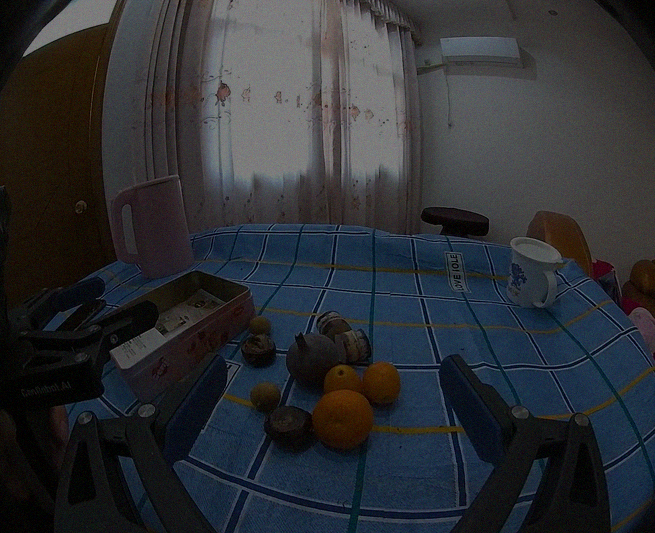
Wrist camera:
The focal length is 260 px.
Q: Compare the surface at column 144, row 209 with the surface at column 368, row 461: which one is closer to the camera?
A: The surface at column 368, row 461.
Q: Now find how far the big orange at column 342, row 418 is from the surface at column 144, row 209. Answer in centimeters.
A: About 52.9 cm.
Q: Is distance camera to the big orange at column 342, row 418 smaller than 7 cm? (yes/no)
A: No.
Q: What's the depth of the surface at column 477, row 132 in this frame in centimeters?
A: About 188.8 cm.
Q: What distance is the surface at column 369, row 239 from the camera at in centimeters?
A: About 49.2 cm.
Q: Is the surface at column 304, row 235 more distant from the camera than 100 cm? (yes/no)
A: No.
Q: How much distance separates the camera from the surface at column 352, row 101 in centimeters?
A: About 154.9 cm.
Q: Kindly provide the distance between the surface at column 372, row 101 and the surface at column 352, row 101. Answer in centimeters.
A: About 26.0 cm.
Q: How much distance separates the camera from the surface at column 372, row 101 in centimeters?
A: About 169.7 cm.
